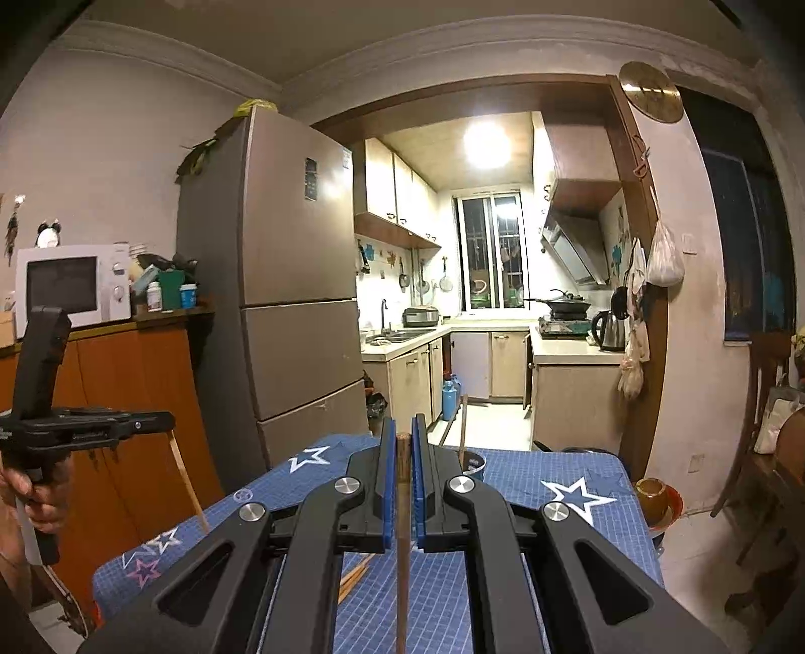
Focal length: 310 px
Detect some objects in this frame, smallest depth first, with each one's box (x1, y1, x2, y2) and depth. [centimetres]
1. white bottle: [146, 281, 163, 311], 70.9 cm
2. gray refrigerator: [177, 108, 369, 492], 84.6 cm
3. white plastic bag: [618, 332, 643, 400], 105.8 cm
4. electric kettle: [591, 310, 625, 352], 135.7 cm
5. range hood: [542, 211, 609, 287], 173.6 cm
6. black wok: [525, 289, 591, 319], 184.6 cm

